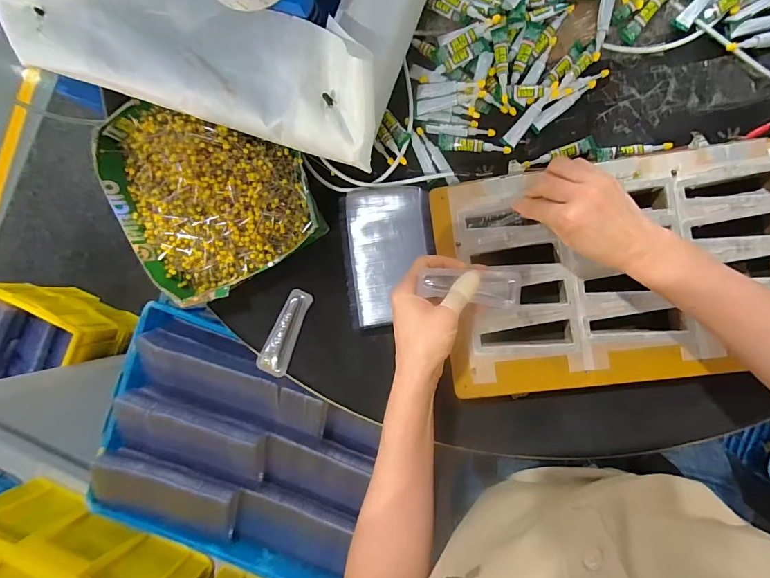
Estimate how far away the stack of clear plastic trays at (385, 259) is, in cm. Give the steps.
Edge pixels: (372, 188), (386, 326)
True span ~ 15.8 cm
Span in pixels = sqrt((386 - 372)**2 + (326 - 188)**2) = 139 px
Focal length ~ 390 px
Distance from the camera = focal length * true span / span in pixels = 390 * 15.8 / 139 = 44.3 cm
